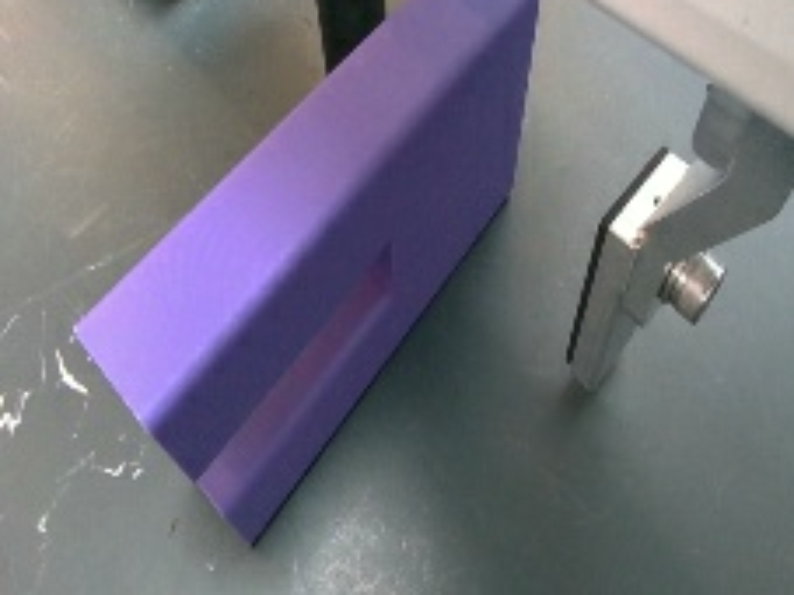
Tip to tip, the purple block at column 243, row 341 measures about ten centimetres.
